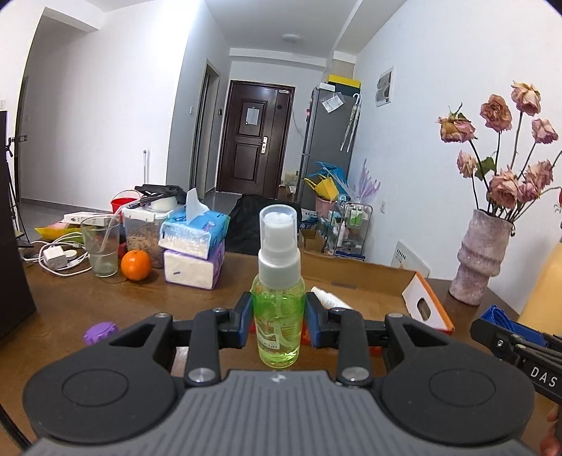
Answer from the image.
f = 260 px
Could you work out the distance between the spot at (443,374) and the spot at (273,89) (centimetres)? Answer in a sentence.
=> A string stretched from the spot at (443,374) to the spot at (273,89) would measure 508.4 centimetres.
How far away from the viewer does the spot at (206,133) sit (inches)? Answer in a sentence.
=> The estimated depth of the spot at (206,133) from the camera is 152.0 inches.
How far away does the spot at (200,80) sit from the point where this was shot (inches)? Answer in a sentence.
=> The spot at (200,80) lies at roughly 115.6 inches from the camera.
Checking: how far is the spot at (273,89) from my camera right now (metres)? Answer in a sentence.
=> In this image, the depth of the spot at (273,89) is roughly 4.346 metres.
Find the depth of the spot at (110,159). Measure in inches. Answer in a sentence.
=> Measured from the camera, the spot at (110,159) is 98.7 inches away.
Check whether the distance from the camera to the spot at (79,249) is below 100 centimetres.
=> yep
